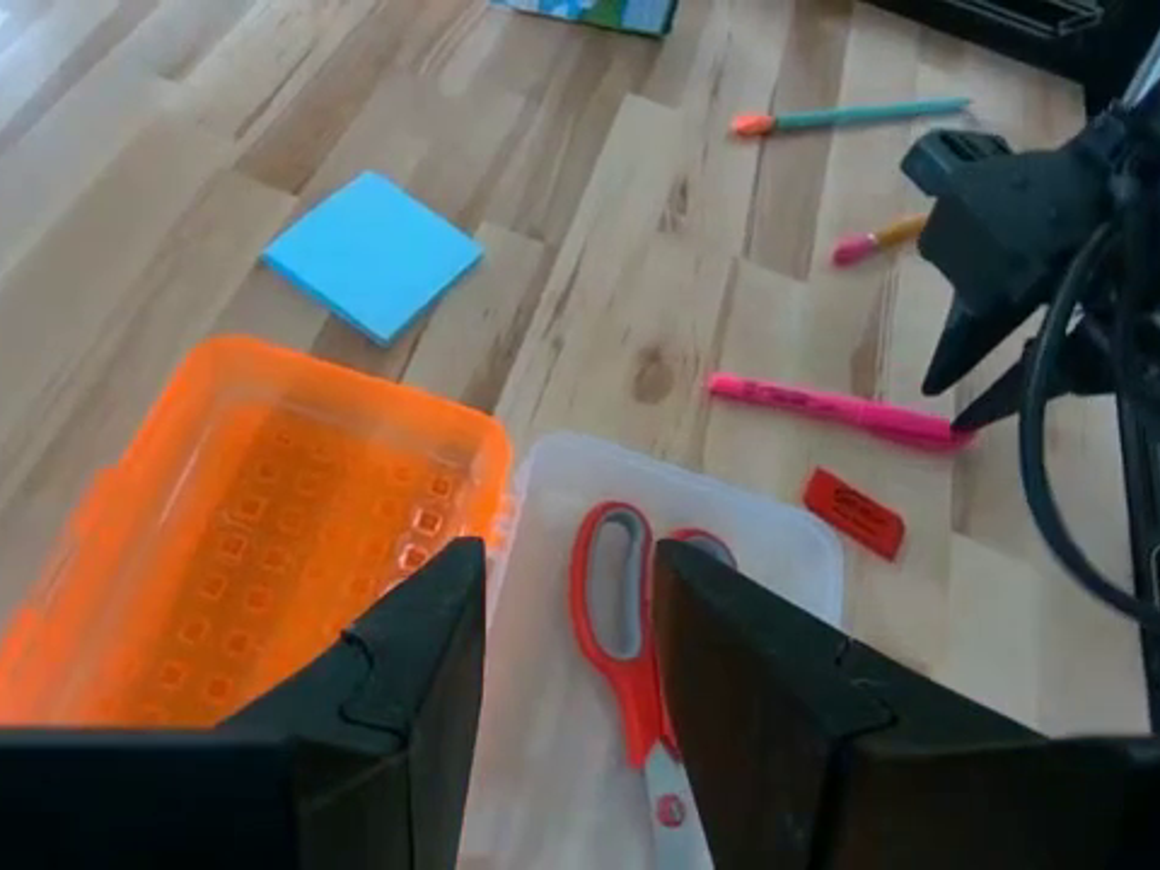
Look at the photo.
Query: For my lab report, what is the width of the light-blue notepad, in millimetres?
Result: 78
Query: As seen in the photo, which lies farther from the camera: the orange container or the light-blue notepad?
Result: light-blue notepad
